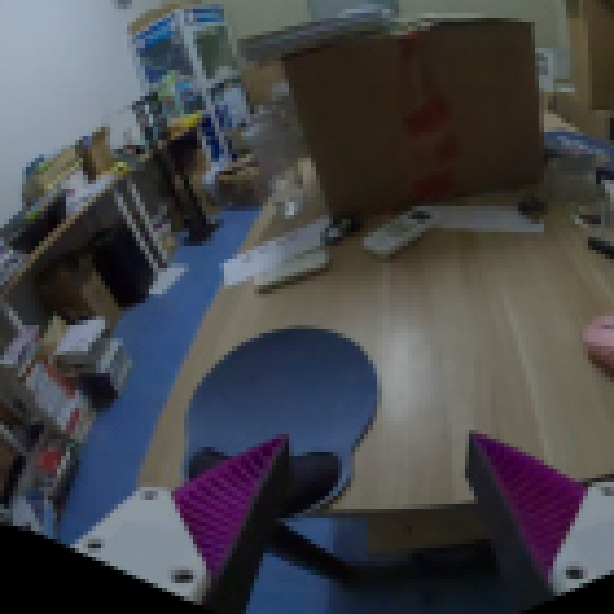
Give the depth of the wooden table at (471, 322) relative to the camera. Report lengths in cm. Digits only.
40.5
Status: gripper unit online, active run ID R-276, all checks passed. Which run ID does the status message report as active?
The active run ID is R-276.
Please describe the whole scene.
A gripper with purple ribbed fingers is over a light wooden desk in a cluttered room with a blue floor. The desk has a dark mouse pad with a wrist rest, a pale remote, some papers and a cardboard box sealed with red tape. To the left are shelves and another desk crowded with boxes and papers.
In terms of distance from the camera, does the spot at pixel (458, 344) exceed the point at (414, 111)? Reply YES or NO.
NO.
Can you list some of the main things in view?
Desk, cardboard box, mouse pad, remote control, papers, shelves
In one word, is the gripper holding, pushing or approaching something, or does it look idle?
Idle
